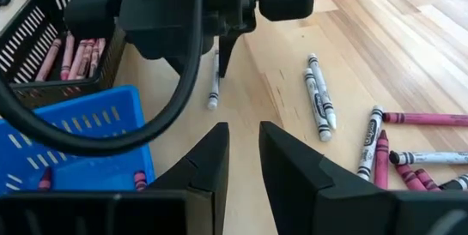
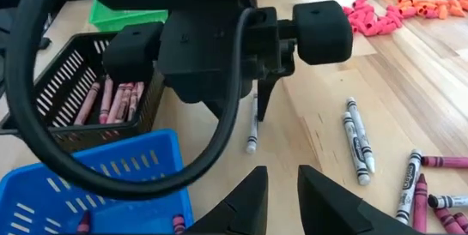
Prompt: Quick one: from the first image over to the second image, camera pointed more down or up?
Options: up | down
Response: up

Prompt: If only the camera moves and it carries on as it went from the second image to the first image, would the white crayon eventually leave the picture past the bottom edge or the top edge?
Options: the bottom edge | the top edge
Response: the top edge

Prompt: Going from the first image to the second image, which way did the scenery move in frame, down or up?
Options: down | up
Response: down

